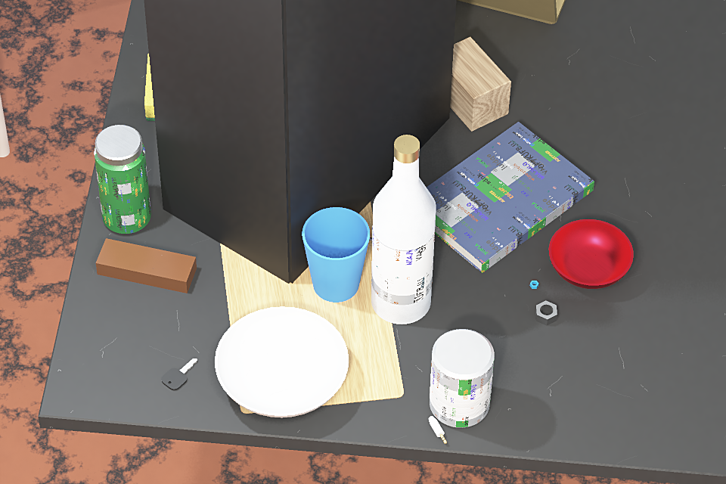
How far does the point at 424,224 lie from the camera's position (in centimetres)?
275.3

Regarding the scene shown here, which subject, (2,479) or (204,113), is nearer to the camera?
(204,113)

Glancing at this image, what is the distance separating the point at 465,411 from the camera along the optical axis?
2.77 metres

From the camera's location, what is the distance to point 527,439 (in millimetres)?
2789

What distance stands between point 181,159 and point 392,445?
0.45m

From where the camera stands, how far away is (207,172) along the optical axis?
287.4 centimetres

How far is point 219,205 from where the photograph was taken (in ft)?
9.54

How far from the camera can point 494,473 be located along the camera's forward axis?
12.577ft

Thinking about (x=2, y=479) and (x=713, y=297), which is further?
(x=2, y=479)

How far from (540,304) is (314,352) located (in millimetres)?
294

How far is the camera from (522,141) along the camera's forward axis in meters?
3.06

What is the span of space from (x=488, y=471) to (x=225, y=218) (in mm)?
1075

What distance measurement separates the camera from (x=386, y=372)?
9.341ft

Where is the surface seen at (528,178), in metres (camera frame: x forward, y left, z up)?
(3.022, -0.217, 0.084)

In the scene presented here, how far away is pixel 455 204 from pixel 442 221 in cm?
3.5

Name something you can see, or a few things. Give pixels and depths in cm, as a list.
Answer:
- cup (336, 252): 292.8 cm

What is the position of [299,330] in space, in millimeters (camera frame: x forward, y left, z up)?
(2864, 80, -110)

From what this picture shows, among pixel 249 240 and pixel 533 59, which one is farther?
pixel 533 59
